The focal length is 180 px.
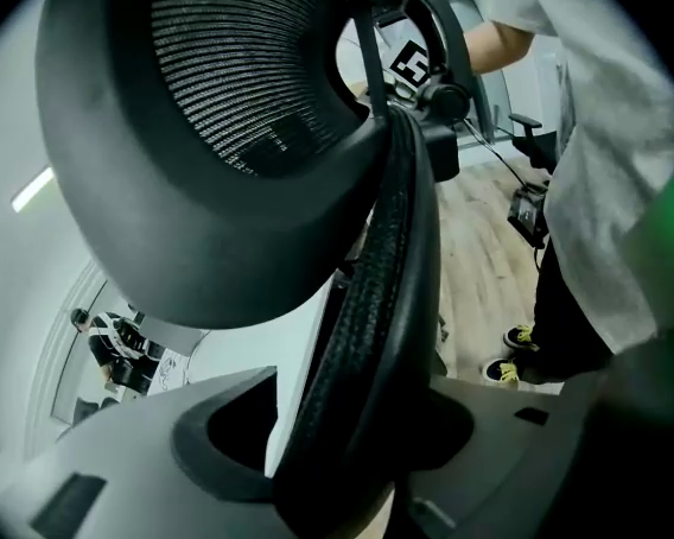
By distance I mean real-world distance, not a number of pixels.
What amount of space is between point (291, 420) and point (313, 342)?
170 mm

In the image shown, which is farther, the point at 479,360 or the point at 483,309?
the point at 483,309

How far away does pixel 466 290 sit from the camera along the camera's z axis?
3.168 feet

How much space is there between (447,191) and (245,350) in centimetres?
202.5

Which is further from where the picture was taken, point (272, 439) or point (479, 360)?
point (479, 360)

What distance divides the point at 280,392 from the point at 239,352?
8.71 inches

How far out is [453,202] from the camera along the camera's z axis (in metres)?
1.45

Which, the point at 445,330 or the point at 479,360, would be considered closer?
the point at 479,360

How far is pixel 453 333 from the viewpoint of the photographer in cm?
86.9

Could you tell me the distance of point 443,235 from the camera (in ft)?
4.27

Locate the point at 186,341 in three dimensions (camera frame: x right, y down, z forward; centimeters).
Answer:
(-61.1, 29.1, 55.8)

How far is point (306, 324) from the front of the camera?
0.40 metres

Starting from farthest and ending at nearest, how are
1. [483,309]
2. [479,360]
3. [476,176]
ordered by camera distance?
[476,176], [483,309], [479,360]

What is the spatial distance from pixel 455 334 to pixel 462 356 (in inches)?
5.08

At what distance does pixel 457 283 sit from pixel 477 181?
120.4 centimetres

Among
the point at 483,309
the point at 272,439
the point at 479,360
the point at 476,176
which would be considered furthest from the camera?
the point at 476,176

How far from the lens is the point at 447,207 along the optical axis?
1.45 meters

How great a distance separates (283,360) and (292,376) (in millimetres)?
52

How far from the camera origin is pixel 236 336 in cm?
50.2

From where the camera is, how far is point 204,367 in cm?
48.0

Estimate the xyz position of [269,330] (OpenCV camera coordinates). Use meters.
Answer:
(-0.181, 0.166, 0.448)

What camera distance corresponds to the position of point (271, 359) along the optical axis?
0.38 meters

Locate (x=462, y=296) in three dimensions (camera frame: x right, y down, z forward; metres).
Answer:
(0.752, 0.152, 0.963)
